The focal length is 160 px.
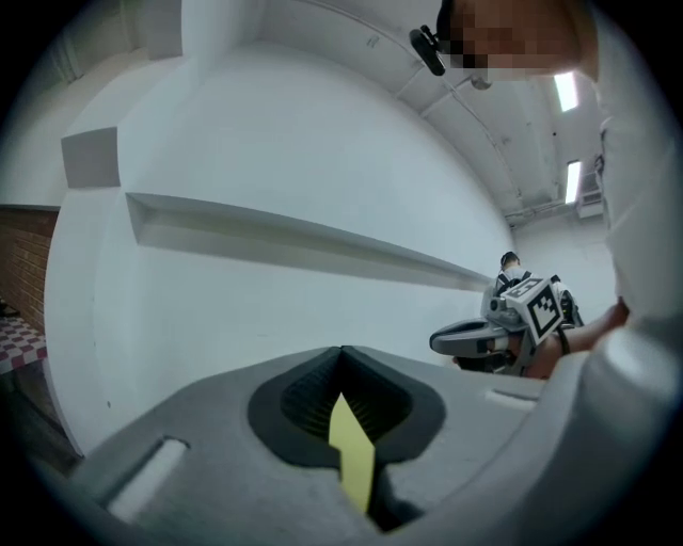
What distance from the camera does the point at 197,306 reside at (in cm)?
48.7

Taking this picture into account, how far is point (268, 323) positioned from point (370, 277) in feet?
1.776

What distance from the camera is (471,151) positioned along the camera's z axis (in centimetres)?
146.9

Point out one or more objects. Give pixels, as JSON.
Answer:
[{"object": "tablecloth", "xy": [351, 452]}]

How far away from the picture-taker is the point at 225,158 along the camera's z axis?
431 millimetres

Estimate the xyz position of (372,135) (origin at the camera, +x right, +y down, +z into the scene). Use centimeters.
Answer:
(18.9, -79.9, 78.3)

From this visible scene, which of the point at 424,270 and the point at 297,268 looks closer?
the point at 297,268

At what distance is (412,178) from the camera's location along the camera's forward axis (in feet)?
2.934

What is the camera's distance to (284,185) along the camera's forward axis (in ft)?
1.720

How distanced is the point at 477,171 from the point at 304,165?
8.703 feet

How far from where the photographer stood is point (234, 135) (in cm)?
44.5

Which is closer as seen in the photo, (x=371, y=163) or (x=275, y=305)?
(x=275, y=305)

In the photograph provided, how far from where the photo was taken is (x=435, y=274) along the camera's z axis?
112.2cm

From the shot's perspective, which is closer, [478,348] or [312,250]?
[478,348]

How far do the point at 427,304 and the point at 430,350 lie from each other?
35.4cm

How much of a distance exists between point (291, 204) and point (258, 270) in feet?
0.958

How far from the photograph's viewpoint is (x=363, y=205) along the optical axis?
2.219ft

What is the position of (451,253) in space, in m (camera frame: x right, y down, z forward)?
(0.782, -0.121, 1.004)
